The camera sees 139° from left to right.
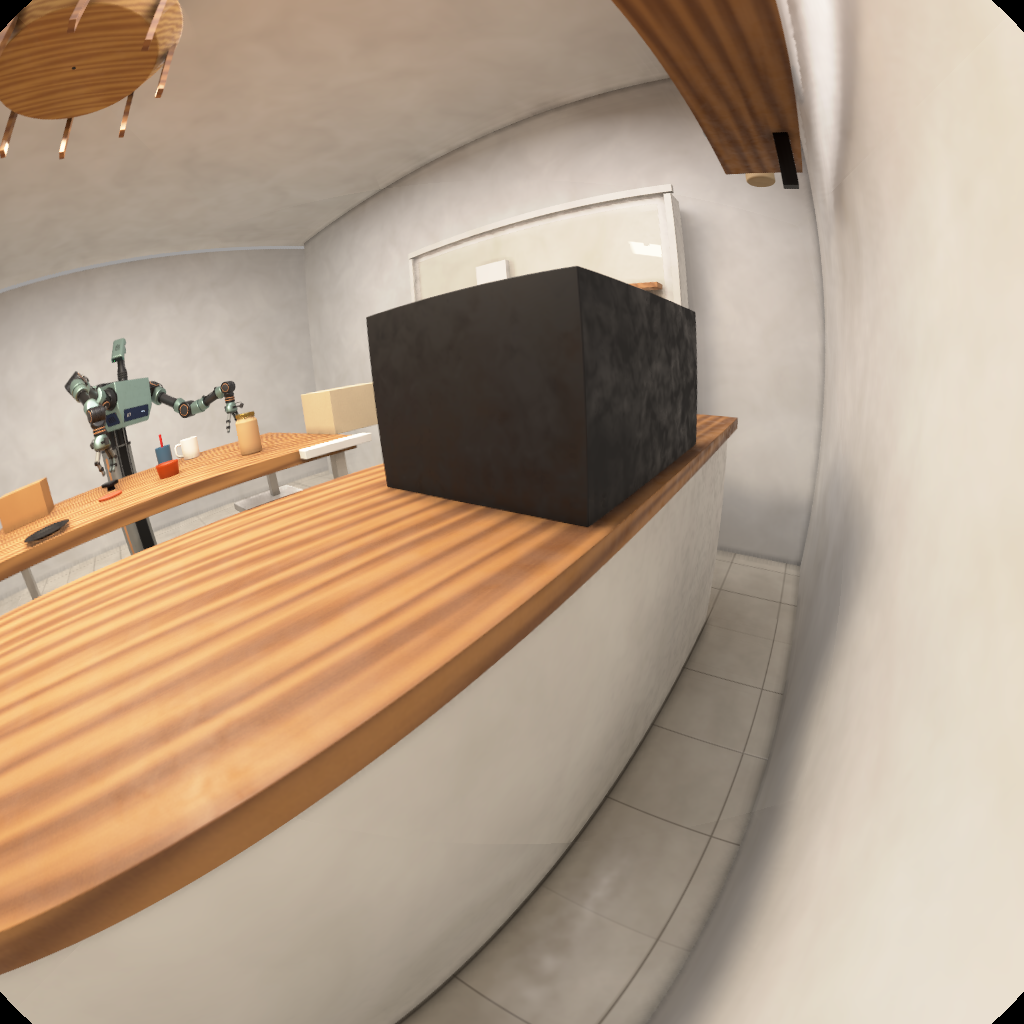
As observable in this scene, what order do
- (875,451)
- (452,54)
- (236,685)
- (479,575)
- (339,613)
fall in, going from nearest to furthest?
(236,685)
(339,613)
(479,575)
(875,451)
(452,54)

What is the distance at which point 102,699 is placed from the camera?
226mm

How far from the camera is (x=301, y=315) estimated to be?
13.238ft

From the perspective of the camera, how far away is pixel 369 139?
1882 mm

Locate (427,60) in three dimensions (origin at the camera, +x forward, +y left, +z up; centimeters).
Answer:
(117.8, 41.1, 219.6)

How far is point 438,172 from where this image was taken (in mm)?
2372

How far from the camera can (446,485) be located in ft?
2.19

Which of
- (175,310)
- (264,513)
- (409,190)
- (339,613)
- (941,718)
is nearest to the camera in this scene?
(941,718)

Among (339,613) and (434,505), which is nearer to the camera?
(339,613)

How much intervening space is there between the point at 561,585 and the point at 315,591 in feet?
0.87

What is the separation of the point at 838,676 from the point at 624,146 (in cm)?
252.3

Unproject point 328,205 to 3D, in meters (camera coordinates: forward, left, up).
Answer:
(2.812, 1.625, 2.715)

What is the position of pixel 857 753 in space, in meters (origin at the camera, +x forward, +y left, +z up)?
(0.284, -0.360, -0.252)

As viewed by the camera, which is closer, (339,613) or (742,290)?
(339,613)

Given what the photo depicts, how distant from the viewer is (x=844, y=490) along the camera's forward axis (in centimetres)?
80.7

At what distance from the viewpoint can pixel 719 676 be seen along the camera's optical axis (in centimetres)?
127.4

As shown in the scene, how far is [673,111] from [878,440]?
2196 millimetres

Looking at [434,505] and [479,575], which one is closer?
[479,575]

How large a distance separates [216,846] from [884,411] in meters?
0.88

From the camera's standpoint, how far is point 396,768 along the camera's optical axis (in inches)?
12.23

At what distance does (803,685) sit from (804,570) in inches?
39.82

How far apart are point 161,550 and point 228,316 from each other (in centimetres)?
420.4

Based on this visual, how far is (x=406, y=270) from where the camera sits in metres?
2.87
